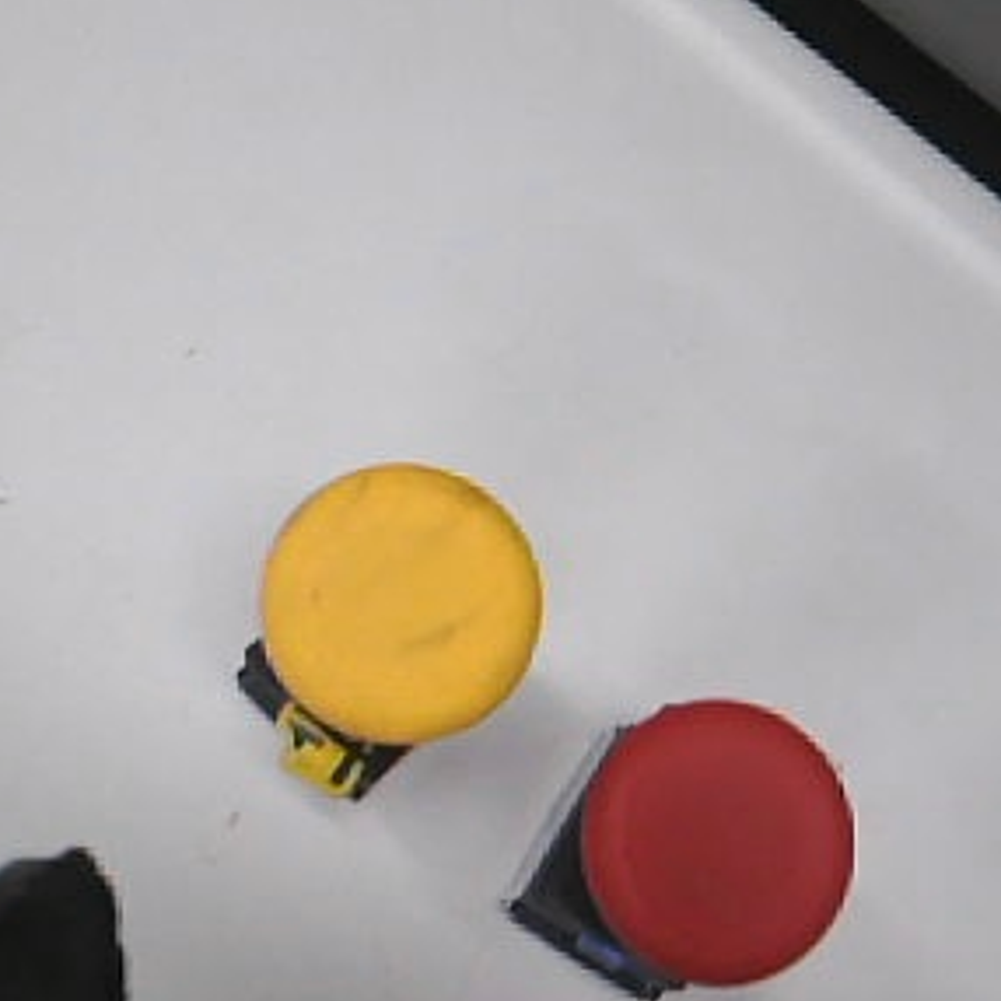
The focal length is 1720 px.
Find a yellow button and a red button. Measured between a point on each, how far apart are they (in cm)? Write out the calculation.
Yellow button: at (400, 575), depth: about 23.6 cm
Red button: at (719, 820), depth: about 23.8 cm
Gap across the image: about 5.5 cm
Depth gap = 23.8 - 23.6 = 0.2 cm
Total distance = sqrt(gap across the image^2 + depth gap^2) = sqrt(5.5^2 + 0.2^2) = 5.5 cm
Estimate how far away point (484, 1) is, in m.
0.343
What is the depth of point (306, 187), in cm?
32.6
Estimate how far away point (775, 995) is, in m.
0.311
